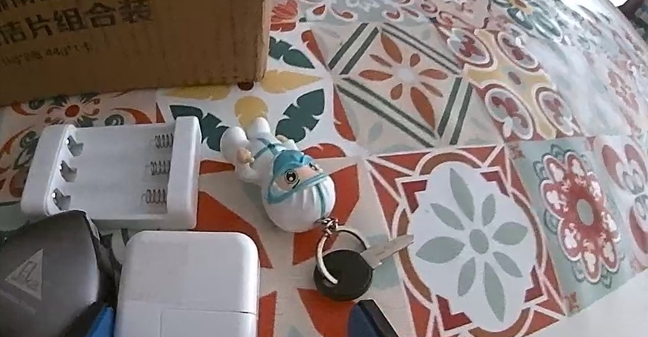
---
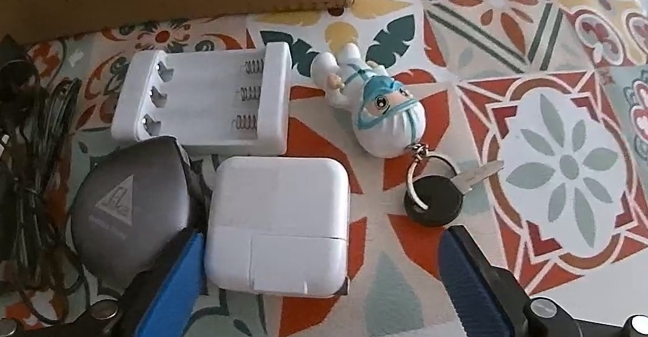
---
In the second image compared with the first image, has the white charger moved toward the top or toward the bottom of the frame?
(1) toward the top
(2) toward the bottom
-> 1
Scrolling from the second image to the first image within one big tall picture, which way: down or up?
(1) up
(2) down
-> 1
